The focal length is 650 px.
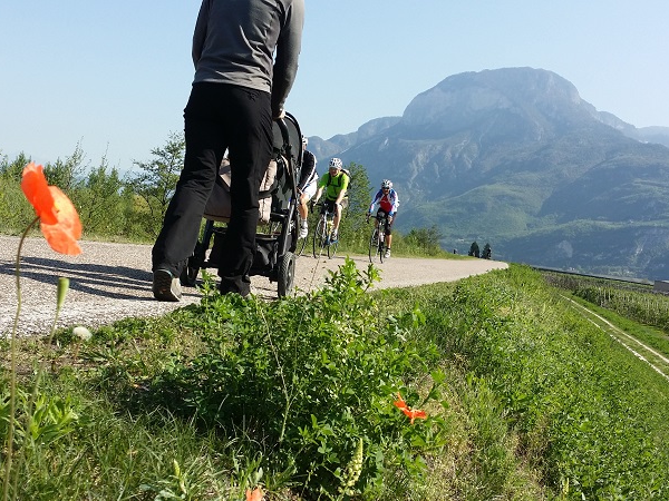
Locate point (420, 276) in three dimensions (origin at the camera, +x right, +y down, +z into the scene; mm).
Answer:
(1823, 555, 13874)

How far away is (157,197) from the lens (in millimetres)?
20798

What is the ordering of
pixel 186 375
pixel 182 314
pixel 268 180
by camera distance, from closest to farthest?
pixel 186 375 < pixel 182 314 < pixel 268 180

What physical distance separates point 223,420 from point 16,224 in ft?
46.1

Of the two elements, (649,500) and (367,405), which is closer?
(367,405)

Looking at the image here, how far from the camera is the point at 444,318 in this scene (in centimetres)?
640

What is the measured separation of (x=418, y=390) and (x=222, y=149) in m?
2.05

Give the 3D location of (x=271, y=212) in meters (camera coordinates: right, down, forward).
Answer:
(-0.57, -0.35, 5.80)

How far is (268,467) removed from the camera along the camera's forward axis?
234 cm

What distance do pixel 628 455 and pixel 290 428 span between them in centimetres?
780

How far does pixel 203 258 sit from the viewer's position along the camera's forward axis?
5.53m

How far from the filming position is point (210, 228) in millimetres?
5897

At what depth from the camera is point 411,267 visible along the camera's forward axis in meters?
17.7

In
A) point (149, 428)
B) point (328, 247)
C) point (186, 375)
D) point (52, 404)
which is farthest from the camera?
point (328, 247)

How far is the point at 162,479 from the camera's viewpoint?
1.85 m

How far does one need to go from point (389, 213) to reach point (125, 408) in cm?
1585

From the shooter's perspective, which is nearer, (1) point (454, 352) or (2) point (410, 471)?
(2) point (410, 471)

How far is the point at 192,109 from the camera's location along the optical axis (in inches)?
167

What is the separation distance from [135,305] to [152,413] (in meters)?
2.33

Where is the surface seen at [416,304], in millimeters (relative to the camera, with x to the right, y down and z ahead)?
(340, 226, 2730)

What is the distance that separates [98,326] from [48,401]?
171cm

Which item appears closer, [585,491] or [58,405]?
[58,405]

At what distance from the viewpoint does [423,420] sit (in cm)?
270
